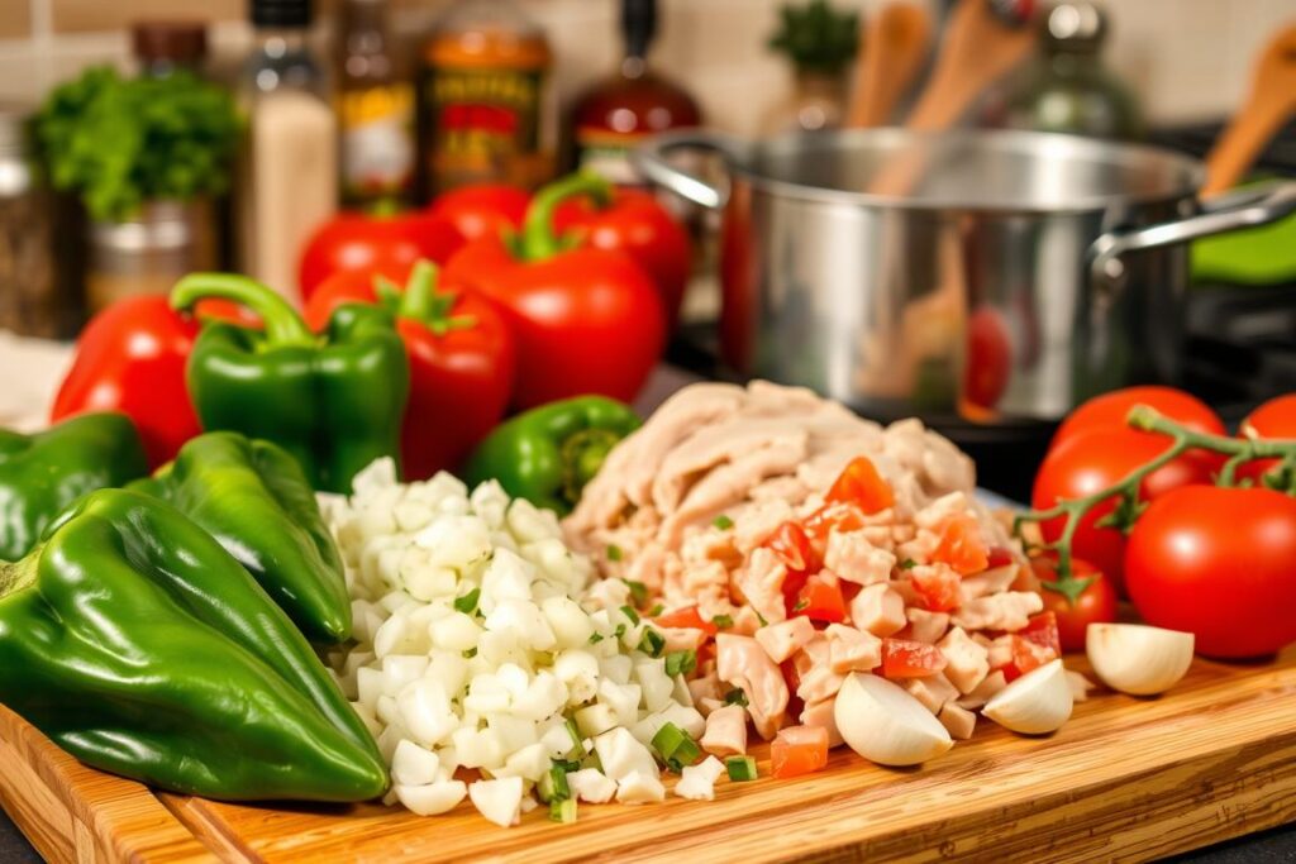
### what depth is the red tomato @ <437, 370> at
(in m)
1.057 meters.

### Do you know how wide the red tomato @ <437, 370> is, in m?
0.078 meters.

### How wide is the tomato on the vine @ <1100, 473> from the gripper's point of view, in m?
0.055 meters.

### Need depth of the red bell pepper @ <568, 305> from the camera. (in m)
1.143 meters.

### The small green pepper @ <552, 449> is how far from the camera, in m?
1.033 meters.

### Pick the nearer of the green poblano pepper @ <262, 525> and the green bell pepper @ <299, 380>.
The green poblano pepper.

